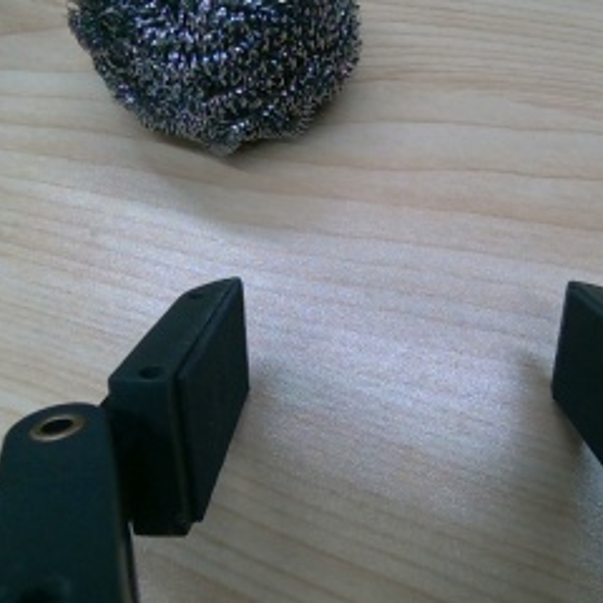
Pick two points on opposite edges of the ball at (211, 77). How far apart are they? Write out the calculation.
Real size ≈ 5.7 cm
Opposite edges: (101, 77), (347, 77)
Size in pixels = 347 - 101 = 246 px
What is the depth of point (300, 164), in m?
0.136
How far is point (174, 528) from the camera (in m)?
0.069
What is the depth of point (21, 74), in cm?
15.1
